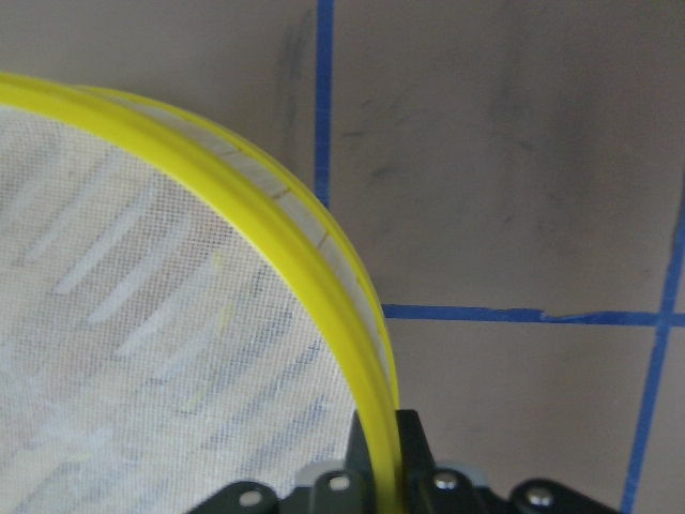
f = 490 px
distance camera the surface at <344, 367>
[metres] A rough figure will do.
0.11
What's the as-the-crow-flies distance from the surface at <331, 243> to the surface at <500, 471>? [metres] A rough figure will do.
0.31
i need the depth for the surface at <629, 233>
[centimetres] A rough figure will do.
32
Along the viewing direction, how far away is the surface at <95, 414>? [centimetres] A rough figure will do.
16
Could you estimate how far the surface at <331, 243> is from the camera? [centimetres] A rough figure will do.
13
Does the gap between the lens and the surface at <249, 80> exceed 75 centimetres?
no
